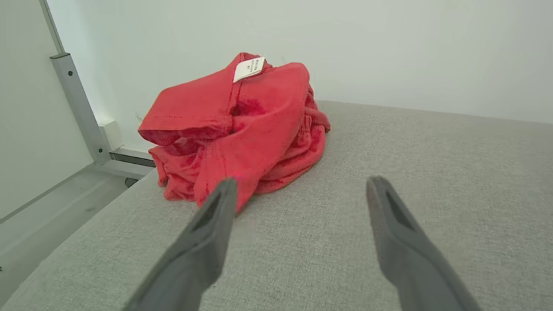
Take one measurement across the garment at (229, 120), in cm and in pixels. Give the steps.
True span ≈ 13.6 cm
Opposite edges: (208, 75), (264, 193)
Span in pixels = √((264 − 208)² + (193 − 75)²) = 131 px
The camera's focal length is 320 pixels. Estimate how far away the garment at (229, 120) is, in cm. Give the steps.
Distance from the camera = focal length × true span ÷ span in pixels = 320 × 13.6 ÷ 131 = 33.2 cm
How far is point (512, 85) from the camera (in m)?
0.588
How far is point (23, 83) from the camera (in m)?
0.709
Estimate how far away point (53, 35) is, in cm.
75.2
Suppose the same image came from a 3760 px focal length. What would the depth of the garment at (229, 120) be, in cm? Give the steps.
Distance from the camera = focal length × true span ÷ span in pixels = 3760 × 13.6 ÷ 131 = 390.4 cm
